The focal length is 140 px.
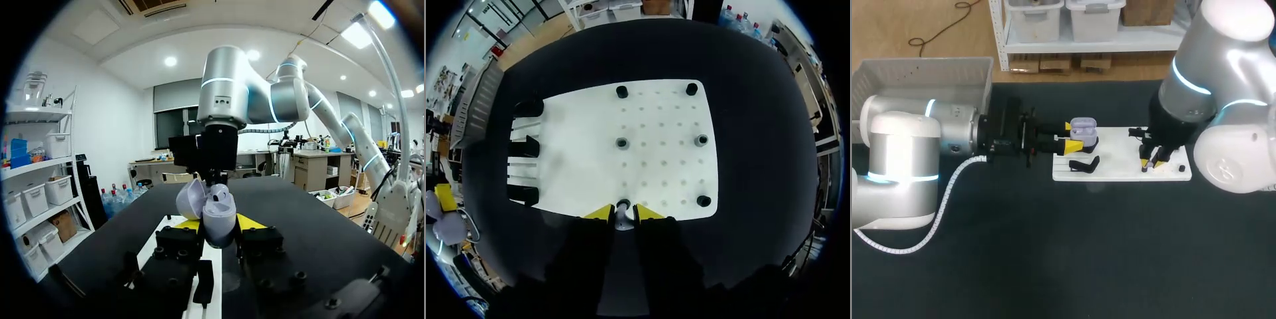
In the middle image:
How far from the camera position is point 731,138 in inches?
5.19

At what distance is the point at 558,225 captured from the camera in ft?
0.496

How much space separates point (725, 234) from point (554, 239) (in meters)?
0.224

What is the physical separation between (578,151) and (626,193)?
2.75 inches

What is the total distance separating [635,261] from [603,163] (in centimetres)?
12.3

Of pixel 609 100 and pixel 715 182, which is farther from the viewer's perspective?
pixel 609 100

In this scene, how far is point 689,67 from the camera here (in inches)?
5.91

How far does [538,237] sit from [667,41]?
1.200ft

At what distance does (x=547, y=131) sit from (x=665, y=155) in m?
0.151

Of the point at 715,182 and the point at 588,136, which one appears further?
the point at 588,136

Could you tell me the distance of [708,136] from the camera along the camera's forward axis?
0.435 feet

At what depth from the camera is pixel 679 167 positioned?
134 millimetres

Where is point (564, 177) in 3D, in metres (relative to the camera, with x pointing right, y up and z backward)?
(-0.075, -0.026, -0.150)

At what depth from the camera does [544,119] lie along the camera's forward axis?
0.165 meters

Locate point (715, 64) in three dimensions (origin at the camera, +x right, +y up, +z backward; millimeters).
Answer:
(126, 132, -145)

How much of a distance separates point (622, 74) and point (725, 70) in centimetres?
15.2

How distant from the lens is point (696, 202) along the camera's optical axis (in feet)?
0.415

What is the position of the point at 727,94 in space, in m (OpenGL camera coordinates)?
(0.128, 0.080, -0.138)

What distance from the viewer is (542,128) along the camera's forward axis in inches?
6.45

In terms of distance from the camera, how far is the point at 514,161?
16.6 cm
